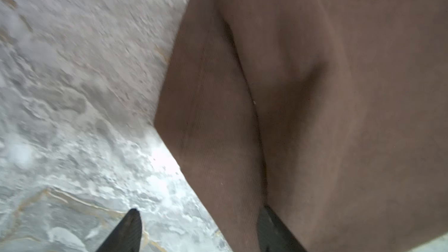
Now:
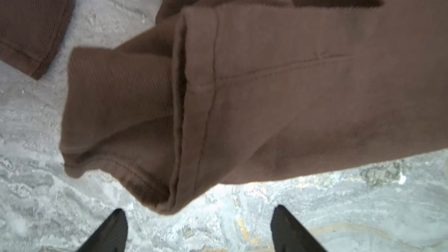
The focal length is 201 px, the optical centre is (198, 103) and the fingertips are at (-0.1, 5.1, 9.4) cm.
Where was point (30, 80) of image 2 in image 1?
out of view
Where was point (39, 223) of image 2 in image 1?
[51, 157]
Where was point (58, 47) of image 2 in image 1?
out of view
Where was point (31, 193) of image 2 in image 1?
[51, 116]
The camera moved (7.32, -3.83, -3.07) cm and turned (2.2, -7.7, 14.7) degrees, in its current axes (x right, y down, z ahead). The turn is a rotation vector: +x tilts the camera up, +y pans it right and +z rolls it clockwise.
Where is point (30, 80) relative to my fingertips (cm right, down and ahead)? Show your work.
In image 1: out of view, so can't triangulate
Estimated depth ≈ 16.5 cm
Right of the camera = (x − centre x) × depth / focal length = (30 − 198) × 16.5 / 201 = -13.8 cm
Down from the camera = (y − centre y) × depth / focal length = (80 − 103) × 16.5 / 201 = -1.9 cm
Offset = (right, down, depth) − fingertips = (-13.8, -1.9, 16.5) − (-0.1, 5.1, 9.4) = (-13.7, -7.0, 7.1) cm
Is that point where the fingertips would close? no
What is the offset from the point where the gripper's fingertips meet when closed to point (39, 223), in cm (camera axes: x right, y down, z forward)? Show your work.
In image 1: (51, 157)
Lens distortion: small
Without the rotation = (51, 157) rotated by (-2.2, 7.7, -14.7) degrees = (105, 191)
Shift in x = 105 − 39 = 66 px
Pixels from centre = 105 − 198 = -93 px
Depth = (focal length × move right − pixels from centre × move ahead) / shift = (201 × 7.32 − (-93) × (-3.07)) / 66 = (1471.32 − 285.51) / 66 = 1185.81 / 66 = 18.0 cm
Right of the camera ≈ -14.3 cm
Down from the camera ≈ 10.1 cm
Offset = (right, down, depth) − fingertips = (-14.3, 10.1, 18.0) − (-0.1, 5.1, 9.4) = (-14.2, 5.0, 8.6) cm
Is that point where the fingertips would close? no
